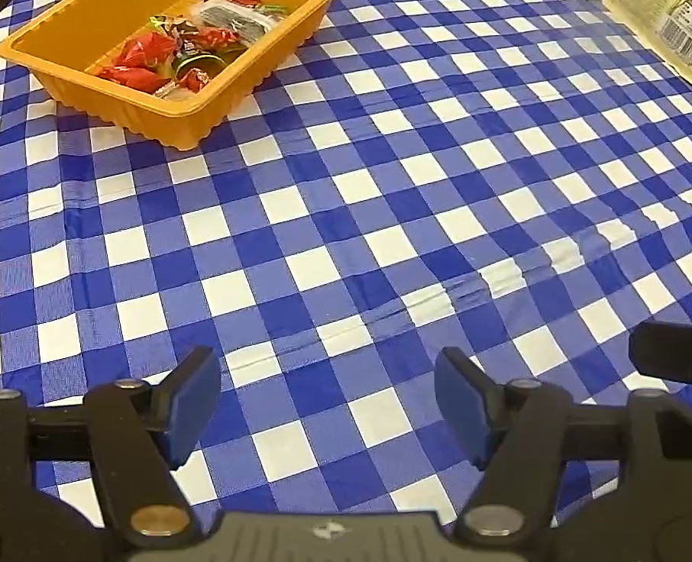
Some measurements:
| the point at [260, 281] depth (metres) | 0.351 |
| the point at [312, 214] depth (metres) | 0.384 |
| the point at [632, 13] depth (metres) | 0.588 |
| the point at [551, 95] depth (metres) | 0.488 |
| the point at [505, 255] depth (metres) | 0.372 |
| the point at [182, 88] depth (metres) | 0.431 |
